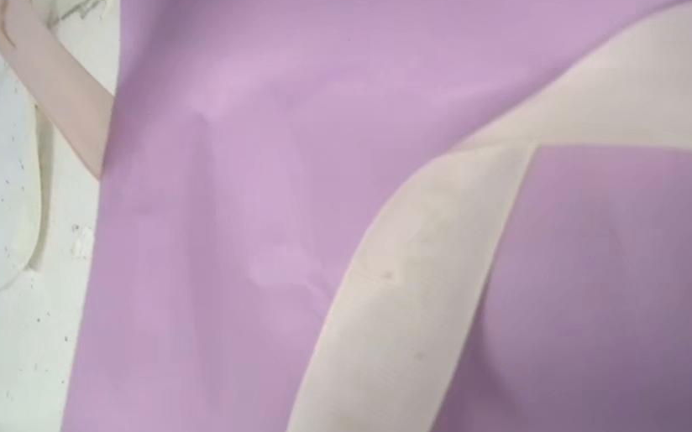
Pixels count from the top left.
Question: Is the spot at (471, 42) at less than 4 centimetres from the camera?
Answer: No

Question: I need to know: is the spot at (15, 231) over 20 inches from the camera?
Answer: No

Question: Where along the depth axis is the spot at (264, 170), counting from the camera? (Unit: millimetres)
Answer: I'd estimate 114 millimetres.

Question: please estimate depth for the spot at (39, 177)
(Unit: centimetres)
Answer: About 26.1 centimetres from the camera.

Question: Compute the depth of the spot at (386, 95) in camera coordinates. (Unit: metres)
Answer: The spot at (386, 95) sits about 0.097 metres away.

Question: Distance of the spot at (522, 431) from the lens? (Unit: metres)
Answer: It's roughly 0.100 metres from the lens.

